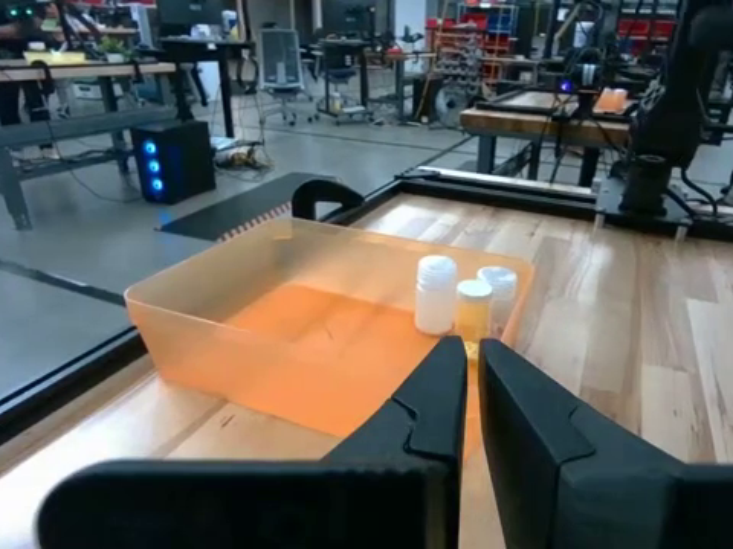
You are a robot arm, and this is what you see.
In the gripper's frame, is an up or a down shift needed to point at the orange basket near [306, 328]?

Down

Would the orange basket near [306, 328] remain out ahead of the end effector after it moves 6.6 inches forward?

Yes

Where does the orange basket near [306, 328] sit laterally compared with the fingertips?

Left 4.7 inches

